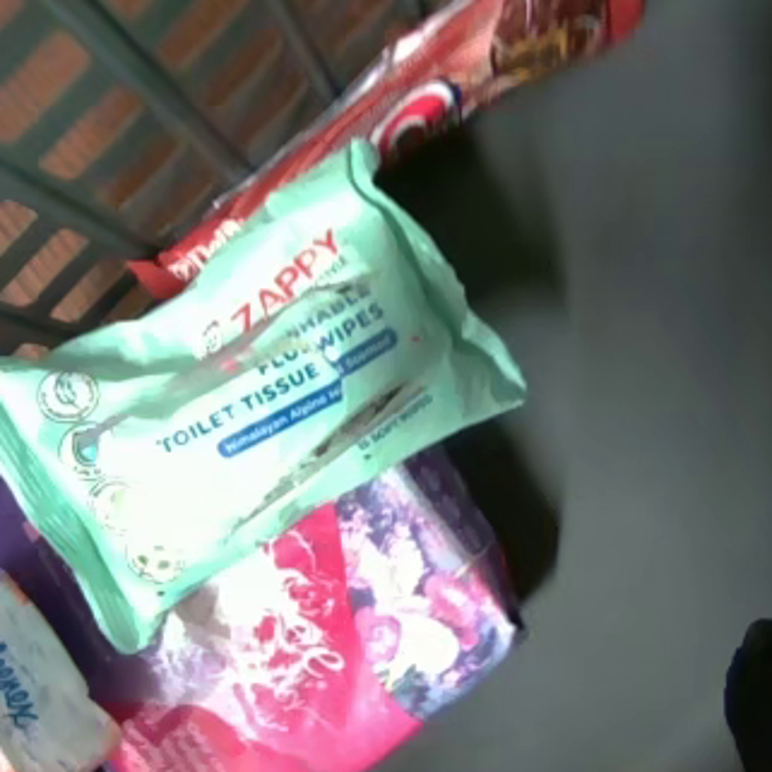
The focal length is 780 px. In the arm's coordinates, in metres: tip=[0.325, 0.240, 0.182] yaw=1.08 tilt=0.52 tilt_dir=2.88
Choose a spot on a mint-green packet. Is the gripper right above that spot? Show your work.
Mint-green packet: pixel (215, 412)
Where the gripper would land: (403, 535)
Offset right in the picture ~ -0.043 m
Offset up in the picture ~ 0.031 m
Picture right, in the arm's axes = (cos(yaw), sin(yaw)) = (cos(1.08), sin(1.08)) = (0.471, 0.882)
Picture up, in the arm's axes = (-sin(yaw), cos(yaw)) = (-0.882, 0.471)
Move = offset right * picture right + offset up * picture up = -0.043 * (0.471, 0.882) + 0.031 * (-0.882, 0.471) = (-0.048, -0.023) m
New position = tip + move = (0.325, 0.240) + (-0.048, -0.023) = (0.277, 0.217) m
Distance to move = sqrt((-0.048)**2 + (-0.023)**2) = 0.053 m
Lined up (within 0.02 m)? 0.053 >= 0.02, so no
